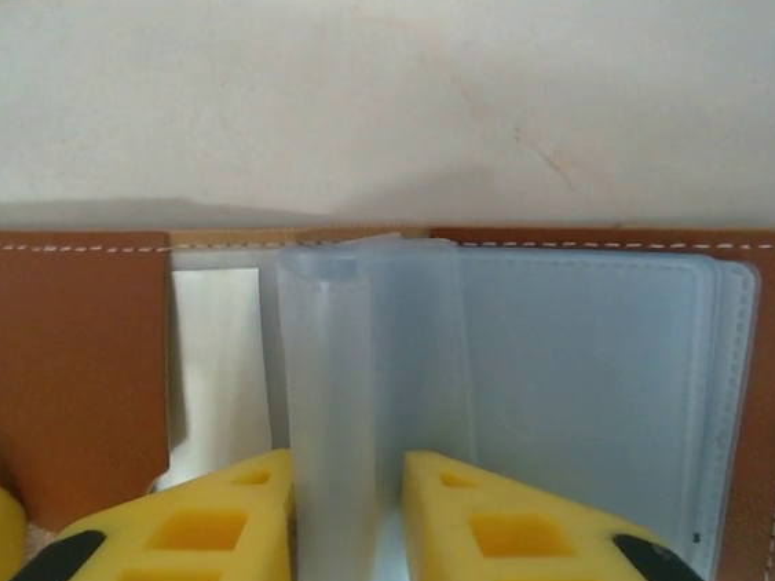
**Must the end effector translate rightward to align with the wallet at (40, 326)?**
nope

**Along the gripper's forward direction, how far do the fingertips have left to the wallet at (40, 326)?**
about 1.7 centimeters

